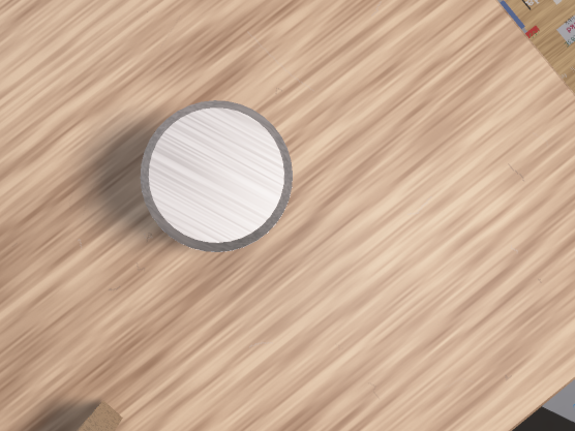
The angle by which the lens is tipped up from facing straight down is 6°.
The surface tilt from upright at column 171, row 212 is 90°.
